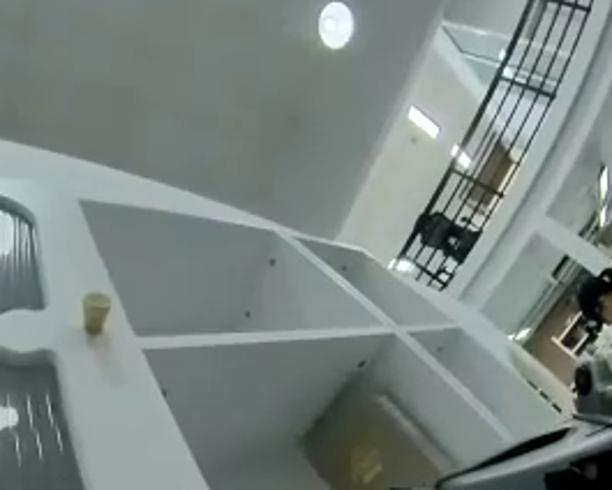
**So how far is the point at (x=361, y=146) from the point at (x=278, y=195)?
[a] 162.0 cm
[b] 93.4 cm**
a

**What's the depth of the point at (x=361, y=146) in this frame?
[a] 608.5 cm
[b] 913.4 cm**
a

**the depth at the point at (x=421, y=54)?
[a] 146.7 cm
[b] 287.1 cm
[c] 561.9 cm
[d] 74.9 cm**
c

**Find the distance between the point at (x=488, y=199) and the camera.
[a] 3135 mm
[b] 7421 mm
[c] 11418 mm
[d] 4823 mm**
d

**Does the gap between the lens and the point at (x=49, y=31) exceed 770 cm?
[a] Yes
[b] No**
b

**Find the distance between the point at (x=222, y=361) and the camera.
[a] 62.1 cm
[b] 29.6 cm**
b

